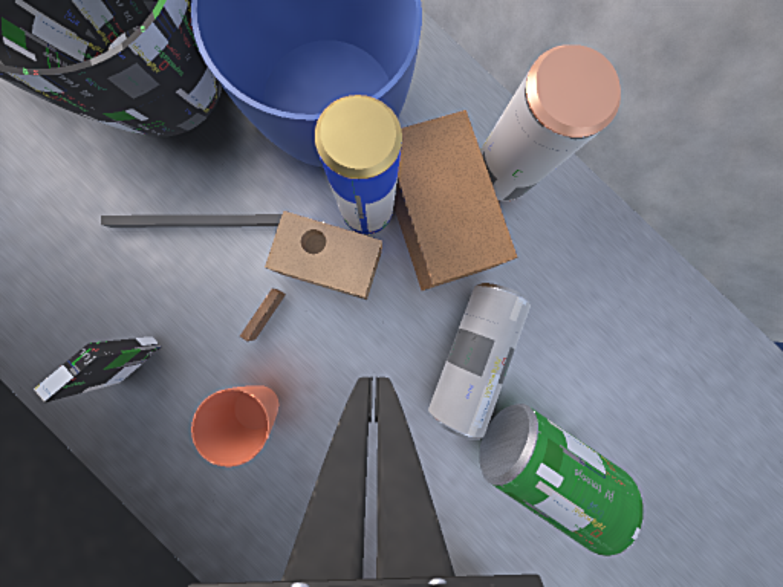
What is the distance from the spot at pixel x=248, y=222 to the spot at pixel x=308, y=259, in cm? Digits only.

9

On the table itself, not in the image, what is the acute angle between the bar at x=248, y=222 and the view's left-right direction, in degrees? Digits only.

1

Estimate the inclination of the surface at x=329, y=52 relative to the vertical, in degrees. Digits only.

90

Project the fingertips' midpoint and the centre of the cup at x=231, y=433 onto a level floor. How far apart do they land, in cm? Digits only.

13

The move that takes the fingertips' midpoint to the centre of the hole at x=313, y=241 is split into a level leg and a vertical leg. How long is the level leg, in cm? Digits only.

11

